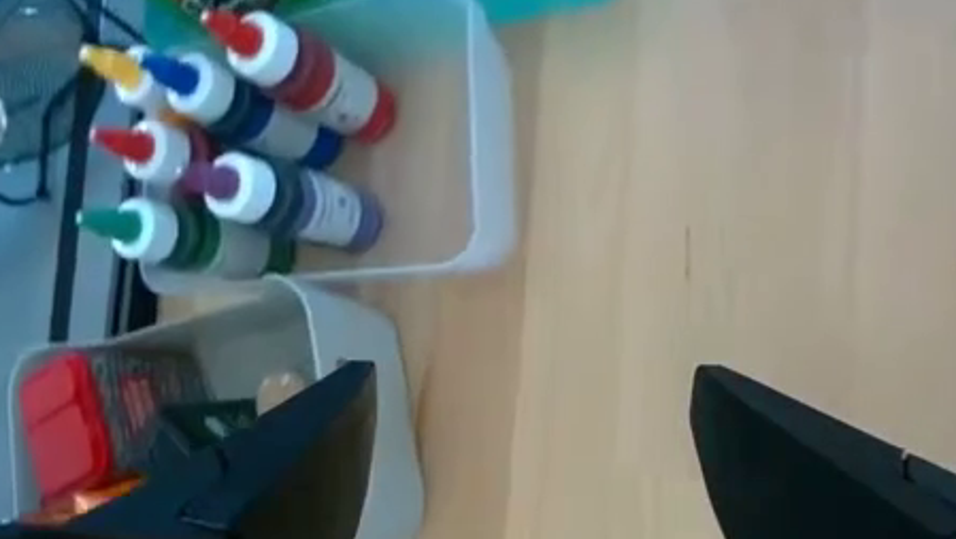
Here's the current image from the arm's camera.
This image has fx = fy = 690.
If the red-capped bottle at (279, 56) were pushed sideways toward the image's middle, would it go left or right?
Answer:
right
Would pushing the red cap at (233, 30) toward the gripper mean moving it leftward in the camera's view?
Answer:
no
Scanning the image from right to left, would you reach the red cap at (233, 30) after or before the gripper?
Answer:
after
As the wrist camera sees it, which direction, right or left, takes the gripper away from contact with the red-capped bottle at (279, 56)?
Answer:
right
